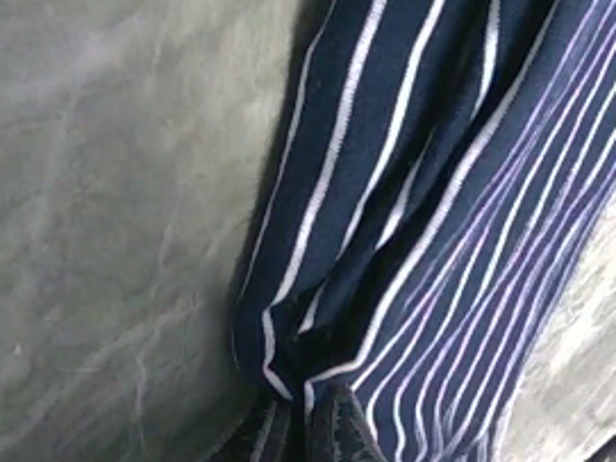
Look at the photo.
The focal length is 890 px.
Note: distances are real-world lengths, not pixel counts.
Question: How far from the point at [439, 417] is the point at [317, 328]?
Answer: Approx. 5.2 centimetres

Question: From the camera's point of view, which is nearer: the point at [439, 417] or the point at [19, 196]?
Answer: The point at [19, 196]

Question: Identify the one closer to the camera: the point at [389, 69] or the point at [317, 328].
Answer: The point at [389, 69]

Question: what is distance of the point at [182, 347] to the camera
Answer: Approx. 12.4 centimetres

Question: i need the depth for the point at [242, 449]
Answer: Approx. 10.7 centimetres

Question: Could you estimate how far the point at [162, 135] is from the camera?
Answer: Approx. 10.0 centimetres

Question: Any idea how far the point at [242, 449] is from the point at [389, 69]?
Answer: Approx. 4.9 centimetres

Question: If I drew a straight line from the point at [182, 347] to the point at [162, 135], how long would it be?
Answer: Approx. 3.6 centimetres

